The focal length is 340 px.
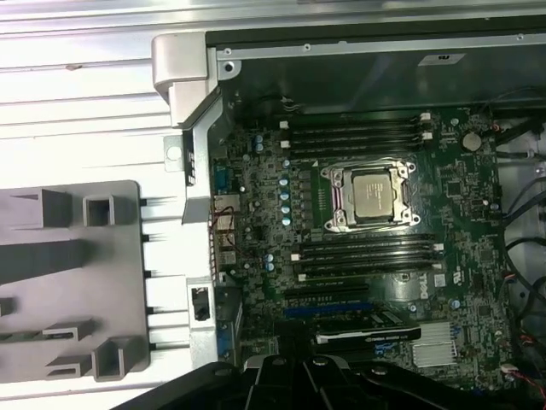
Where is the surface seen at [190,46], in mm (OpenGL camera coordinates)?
(-50, 102, -209)

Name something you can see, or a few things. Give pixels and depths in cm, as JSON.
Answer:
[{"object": "silver CPU socket", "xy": [372, 197], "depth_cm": 35.2}]

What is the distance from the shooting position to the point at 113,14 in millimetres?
380

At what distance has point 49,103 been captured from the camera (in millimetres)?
376

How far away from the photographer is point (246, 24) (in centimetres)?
38.1

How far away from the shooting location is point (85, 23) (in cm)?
37.9

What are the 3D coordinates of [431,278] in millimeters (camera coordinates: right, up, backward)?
(170, -73, -358)

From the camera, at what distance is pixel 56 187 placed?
14.47 inches

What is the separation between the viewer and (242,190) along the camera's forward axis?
0.346 m

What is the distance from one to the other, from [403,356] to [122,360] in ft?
0.934

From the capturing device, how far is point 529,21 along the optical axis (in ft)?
0.704

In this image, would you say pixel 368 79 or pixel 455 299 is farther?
pixel 455 299

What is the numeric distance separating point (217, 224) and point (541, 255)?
34.8 cm

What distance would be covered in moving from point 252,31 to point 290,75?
2.00 inches

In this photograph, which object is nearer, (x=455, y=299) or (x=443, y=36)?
(x=443, y=36)

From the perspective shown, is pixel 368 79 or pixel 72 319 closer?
pixel 368 79

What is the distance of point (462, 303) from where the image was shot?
0.358 m

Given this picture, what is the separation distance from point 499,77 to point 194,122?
0.258 m
